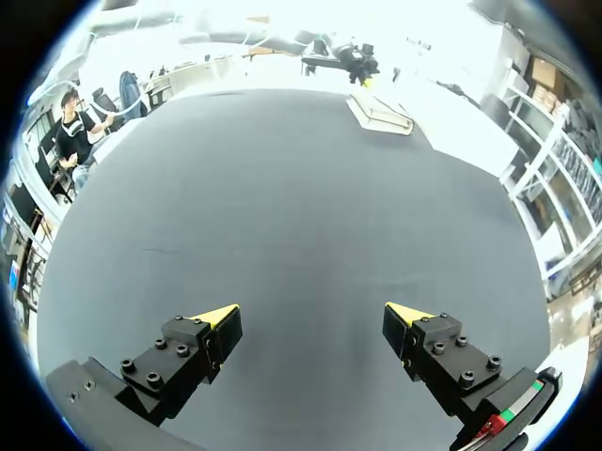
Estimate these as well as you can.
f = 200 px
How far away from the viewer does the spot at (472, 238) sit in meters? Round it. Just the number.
0.27
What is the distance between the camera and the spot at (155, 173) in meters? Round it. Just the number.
0.29
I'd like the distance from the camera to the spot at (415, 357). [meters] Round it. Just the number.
0.07
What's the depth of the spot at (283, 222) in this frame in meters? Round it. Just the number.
0.25
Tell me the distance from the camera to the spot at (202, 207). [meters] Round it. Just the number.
0.25
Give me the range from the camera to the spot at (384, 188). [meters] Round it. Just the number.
0.30
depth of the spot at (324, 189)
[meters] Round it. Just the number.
0.29
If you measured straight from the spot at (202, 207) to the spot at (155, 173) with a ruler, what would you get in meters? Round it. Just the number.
0.17
